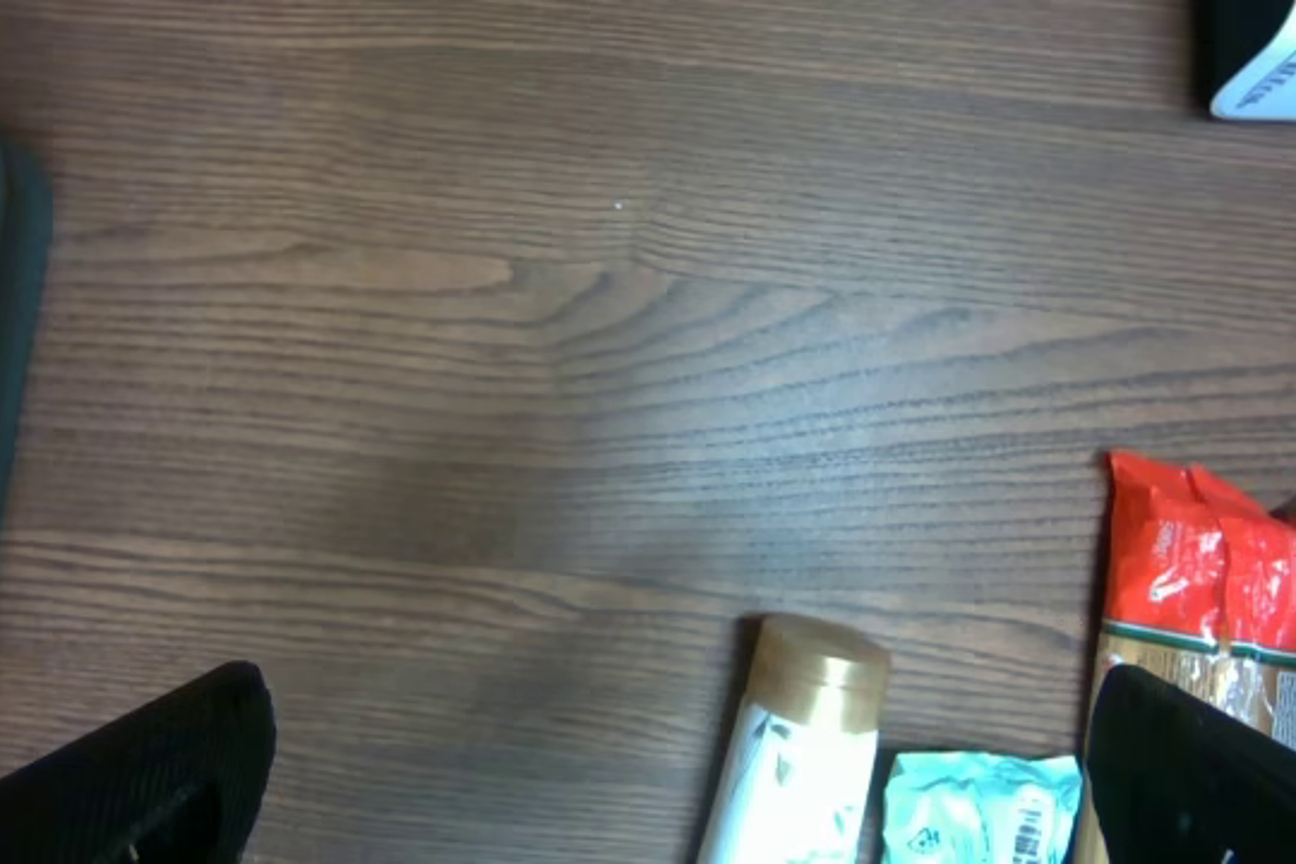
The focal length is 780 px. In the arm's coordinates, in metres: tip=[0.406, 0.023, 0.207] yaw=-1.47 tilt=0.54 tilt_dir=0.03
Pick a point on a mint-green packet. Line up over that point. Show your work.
Mint-green packet: pixel (980, 805)
Going straight down, the gripper lands at: (642, 564)
Error right in the picture ~ 0.124 m
Error up in the picture ~ -0.084 m
Picture right, in the arm's axes = (cos(yaw), sin(yaw)) = (cos(-1.47), sin(-1.47)) = (0.101, -0.995)
Picture up, in the arm's axes = (-sin(yaw), cos(yaw)) = (0.995, 0.101)
Move = error right * picture right + error up * picture up = 0.124 * (0.101, -0.995) + (-0.084) * (0.995, 0.101) = (-0.071, -0.132) m
Goal = tip + move = (0.406, 0.023) + (-0.071, -0.132) = (0.335, -0.109) m
Distance to move = sqrt((-0.071)**2 + (-0.132)**2) = 0.150 m
Lined up already (within 0.02 m)? 0.150 >= 0.02, so no
